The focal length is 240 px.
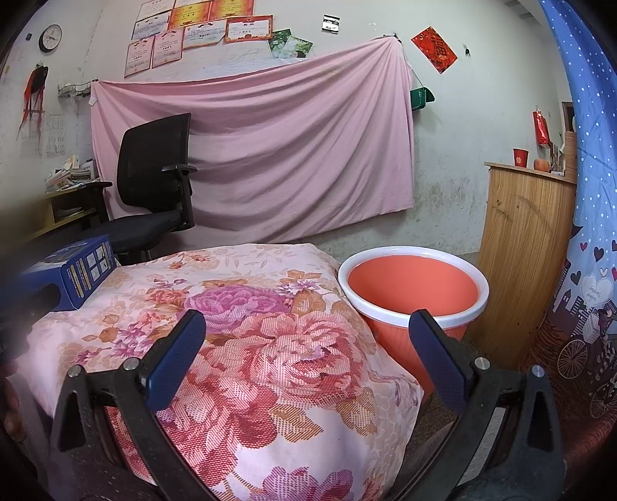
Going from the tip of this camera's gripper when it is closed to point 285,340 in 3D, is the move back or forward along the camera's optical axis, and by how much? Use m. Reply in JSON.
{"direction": "forward", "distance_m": 0.082}

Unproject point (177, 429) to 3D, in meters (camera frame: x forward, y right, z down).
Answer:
(0.099, -0.079, 0.115)

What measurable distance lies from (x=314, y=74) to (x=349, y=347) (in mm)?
1286

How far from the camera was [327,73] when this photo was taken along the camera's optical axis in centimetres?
102.2

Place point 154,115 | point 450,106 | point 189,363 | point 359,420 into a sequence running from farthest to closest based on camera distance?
point 450,106 → point 154,115 → point 359,420 → point 189,363

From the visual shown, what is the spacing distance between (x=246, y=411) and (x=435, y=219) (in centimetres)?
165.0

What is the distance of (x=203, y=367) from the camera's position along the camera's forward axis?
0.538ft

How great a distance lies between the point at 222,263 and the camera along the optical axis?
1.472 ft

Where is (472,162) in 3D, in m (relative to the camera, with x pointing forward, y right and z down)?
(1.355, 1.242, -0.622)

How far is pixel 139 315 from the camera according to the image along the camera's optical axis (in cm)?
23.0

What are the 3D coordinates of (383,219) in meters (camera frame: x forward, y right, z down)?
(1.390, 0.479, -0.164)

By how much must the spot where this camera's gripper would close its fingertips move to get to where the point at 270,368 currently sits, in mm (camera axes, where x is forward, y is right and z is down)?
(41, -28, 61)

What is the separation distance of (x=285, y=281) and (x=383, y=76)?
4.373 ft

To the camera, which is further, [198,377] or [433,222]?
[433,222]

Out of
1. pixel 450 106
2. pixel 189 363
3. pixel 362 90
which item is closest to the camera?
pixel 189 363

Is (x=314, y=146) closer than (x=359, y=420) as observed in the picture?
No

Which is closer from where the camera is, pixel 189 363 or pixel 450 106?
pixel 189 363

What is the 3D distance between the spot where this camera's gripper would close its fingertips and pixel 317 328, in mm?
118

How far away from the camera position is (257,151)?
43.23 inches

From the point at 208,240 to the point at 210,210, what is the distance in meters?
0.167

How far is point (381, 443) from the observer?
123mm

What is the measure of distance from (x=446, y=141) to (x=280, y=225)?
1.238 meters

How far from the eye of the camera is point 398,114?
44.09 inches

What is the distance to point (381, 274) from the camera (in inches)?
19.31

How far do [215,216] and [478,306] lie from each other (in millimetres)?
1164

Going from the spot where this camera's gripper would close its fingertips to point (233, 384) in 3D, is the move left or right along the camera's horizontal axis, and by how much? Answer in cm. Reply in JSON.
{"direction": "left", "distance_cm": 5.3}

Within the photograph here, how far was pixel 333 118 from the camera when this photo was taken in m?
1.116
